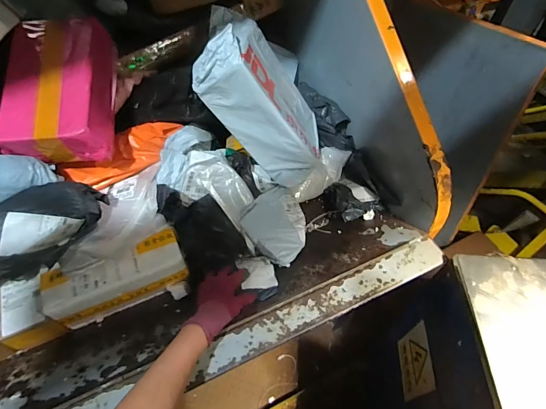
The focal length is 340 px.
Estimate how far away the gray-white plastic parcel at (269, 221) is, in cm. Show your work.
Edges: (253, 201), (303, 248)
True span ≈ 15.5 cm
Apparent span = √((303 - 253)² + (248 - 201)²) = 69 px
Distance from the camera = focal length × true span / apparent span = 340 × 15.5 / 69 = 76.4 cm
